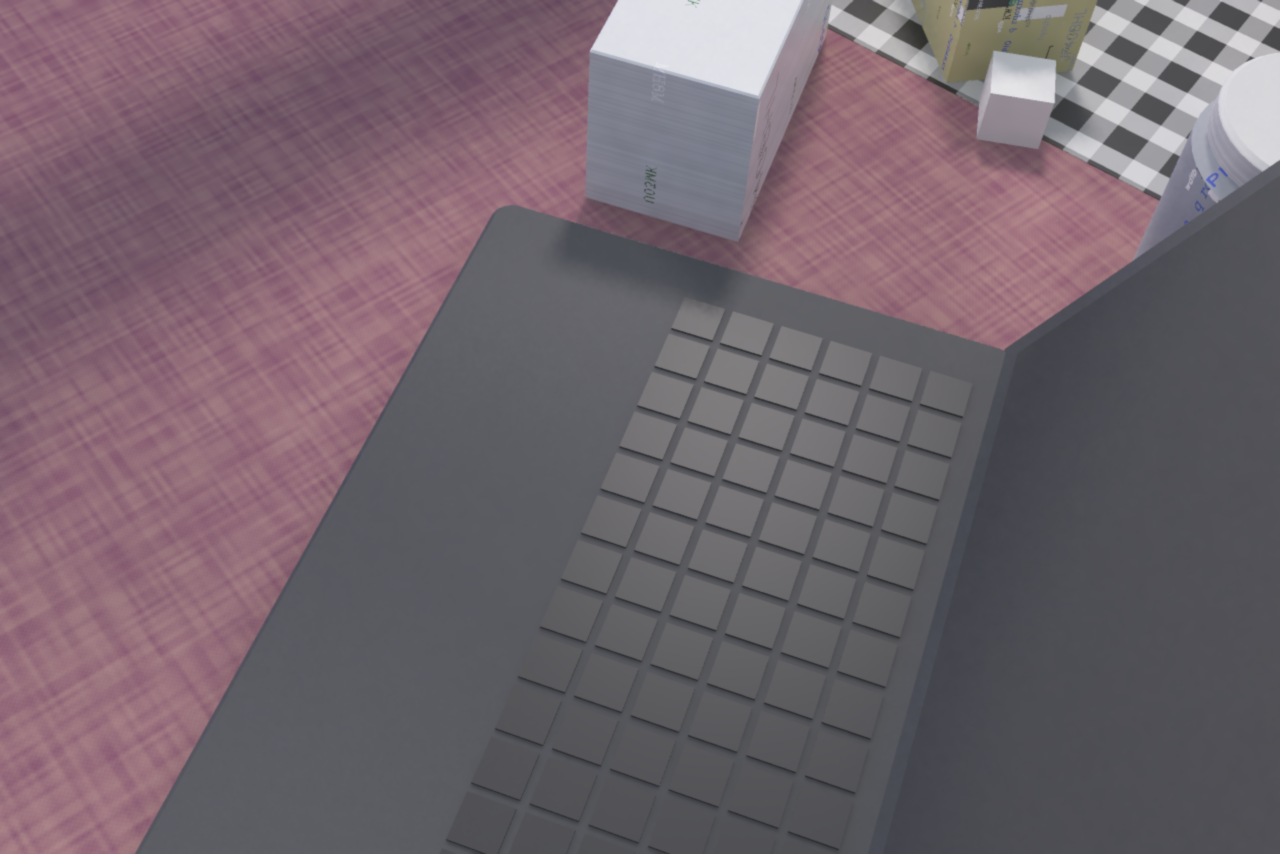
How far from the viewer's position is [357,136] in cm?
65.4

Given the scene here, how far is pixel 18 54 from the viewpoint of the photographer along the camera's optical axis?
672 millimetres

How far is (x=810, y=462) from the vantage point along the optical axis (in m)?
0.556

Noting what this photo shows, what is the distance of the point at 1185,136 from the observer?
677 millimetres

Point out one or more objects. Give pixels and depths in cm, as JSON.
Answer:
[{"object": "laptop", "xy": [783, 574], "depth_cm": 52.8}]

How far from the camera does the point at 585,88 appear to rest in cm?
67.7

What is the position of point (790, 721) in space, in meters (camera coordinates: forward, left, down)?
(0.497, -0.047, 0.092)

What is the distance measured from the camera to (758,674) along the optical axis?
1.661 ft

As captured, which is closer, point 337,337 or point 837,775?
point 837,775

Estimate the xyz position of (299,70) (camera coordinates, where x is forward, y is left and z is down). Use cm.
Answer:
(67.5, 14.5, -15.2)

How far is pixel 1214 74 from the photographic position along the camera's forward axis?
0.701m

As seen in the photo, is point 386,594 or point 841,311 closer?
point 386,594

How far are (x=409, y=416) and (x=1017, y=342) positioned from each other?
224 millimetres

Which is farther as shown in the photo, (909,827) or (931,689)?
(931,689)

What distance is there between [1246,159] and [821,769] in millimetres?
245

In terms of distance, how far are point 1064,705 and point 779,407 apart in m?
0.178

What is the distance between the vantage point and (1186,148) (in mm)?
560

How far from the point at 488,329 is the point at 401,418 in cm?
5.0
